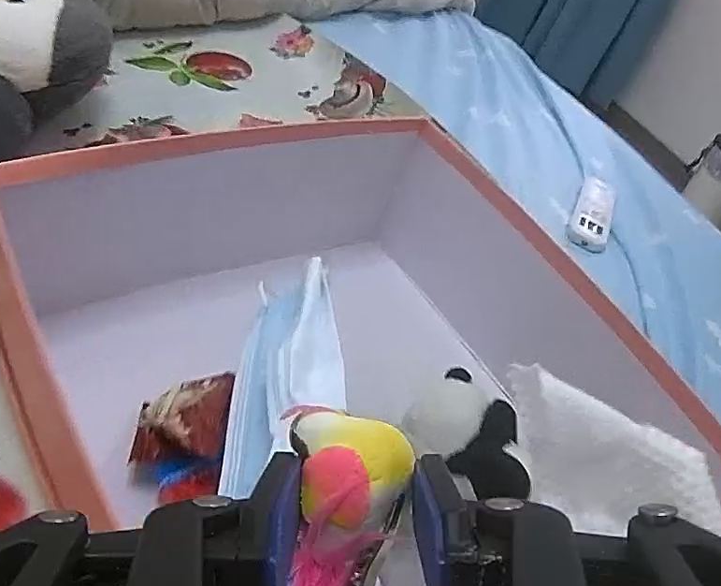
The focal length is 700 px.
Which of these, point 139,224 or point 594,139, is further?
point 594,139

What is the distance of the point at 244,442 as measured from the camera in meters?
0.326

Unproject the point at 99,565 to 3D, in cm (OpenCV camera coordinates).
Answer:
(-3.7, 3.8, 8.9)

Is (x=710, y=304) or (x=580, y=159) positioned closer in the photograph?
(x=710, y=304)

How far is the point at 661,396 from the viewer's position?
1.258 ft

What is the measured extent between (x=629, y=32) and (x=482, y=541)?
2.492m

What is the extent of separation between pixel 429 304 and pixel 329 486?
38.9 cm

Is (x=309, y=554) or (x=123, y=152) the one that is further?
(x=123, y=152)

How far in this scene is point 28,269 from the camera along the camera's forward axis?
37.9cm

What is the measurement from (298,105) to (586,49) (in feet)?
6.389

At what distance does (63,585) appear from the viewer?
3.10 inches

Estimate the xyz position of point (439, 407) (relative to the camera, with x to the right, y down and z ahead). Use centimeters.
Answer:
(4.5, 6.5, 39.3)

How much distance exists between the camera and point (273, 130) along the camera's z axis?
42.6 centimetres

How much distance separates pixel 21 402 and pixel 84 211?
0.374 ft

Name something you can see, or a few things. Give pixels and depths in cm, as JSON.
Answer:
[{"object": "small yellow-and-pink toy bird", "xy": [351, 475], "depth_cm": 15.1}, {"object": "blue face mask", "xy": [290, 358], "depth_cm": 33.1}, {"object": "small red packet", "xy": [182, 423], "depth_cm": 34.0}, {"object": "orange box", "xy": [210, 147], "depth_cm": 40.5}]

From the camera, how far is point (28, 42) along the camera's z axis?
44.6cm

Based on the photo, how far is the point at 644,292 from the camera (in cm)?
64.0

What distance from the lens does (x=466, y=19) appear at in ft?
3.431
